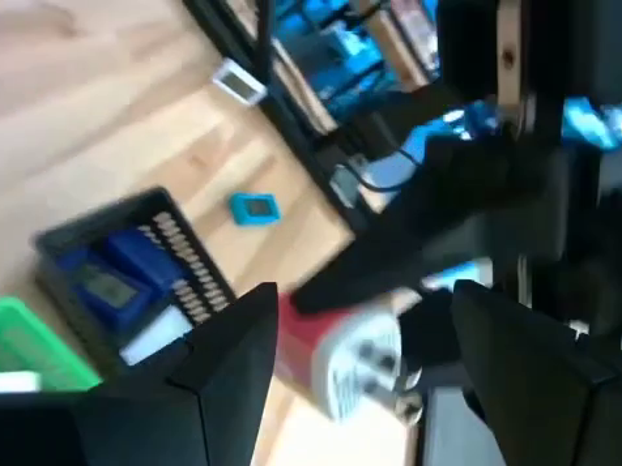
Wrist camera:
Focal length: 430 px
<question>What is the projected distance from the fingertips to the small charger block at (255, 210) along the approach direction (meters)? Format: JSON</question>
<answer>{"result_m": 0.373}</answer>
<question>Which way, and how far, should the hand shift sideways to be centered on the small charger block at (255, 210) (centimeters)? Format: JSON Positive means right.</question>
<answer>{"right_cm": -10.5}</answer>
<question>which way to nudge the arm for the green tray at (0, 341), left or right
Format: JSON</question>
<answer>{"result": "left"}</answer>
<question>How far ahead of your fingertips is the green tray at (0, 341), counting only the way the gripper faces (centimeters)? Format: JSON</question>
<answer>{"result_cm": 10.7}</answer>
